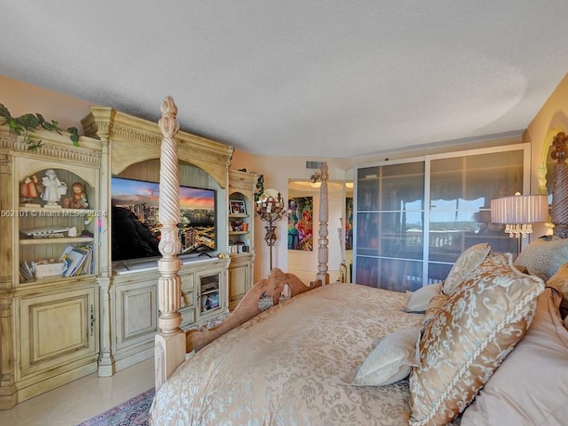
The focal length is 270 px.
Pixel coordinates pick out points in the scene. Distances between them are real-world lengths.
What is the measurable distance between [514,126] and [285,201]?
3184 millimetres

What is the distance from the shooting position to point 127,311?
2.48 m

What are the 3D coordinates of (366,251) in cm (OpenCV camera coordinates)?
(133, 63, 430)

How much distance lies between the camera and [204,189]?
3.46 meters

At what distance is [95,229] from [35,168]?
63cm

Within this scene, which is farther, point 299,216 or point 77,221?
point 299,216

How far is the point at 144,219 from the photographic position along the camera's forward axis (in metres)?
2.83

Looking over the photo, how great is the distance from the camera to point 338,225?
6931 millimetres

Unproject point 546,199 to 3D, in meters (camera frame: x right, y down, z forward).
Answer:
(2.01, -0.11, 2.05)

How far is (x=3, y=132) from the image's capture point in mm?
1867

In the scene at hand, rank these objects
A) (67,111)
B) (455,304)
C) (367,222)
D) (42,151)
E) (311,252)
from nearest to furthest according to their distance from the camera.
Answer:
(455,304) → (42,151) → (67,111) → (367,222) → (311,252)

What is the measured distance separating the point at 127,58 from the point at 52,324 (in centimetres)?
210

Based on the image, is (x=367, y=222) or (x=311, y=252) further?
(x=311, y=252)

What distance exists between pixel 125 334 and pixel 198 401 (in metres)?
1.74

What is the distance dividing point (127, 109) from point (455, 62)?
281 centimetres

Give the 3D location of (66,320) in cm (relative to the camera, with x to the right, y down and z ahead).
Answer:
(-178, 88, 216)

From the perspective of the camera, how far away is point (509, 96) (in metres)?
2.39

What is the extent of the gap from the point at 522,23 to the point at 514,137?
8.92ft

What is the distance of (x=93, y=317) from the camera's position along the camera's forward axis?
7.54 ft

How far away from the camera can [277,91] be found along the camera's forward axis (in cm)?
225

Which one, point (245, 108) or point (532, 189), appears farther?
point (532, 189)

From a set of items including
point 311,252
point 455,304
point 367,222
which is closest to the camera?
point 455,304

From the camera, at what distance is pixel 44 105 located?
7.47ft
